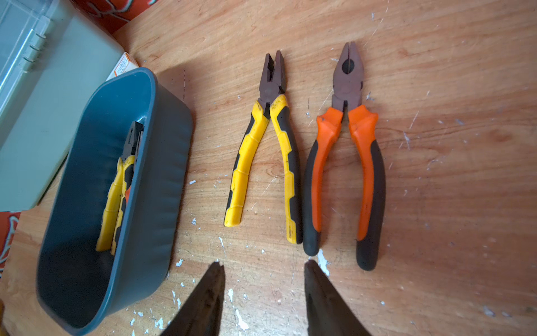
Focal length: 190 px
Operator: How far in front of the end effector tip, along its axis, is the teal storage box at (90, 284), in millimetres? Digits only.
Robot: 82
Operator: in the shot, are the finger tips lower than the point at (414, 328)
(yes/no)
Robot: No
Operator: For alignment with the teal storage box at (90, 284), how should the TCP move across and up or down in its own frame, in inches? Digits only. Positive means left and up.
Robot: [+8.5, -5.5]
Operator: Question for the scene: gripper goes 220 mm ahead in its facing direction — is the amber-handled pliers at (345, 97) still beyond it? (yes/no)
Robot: No
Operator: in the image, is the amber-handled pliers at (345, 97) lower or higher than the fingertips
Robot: Higher
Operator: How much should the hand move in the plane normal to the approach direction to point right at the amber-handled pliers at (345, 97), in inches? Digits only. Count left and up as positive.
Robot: [-2.5, +2.6]
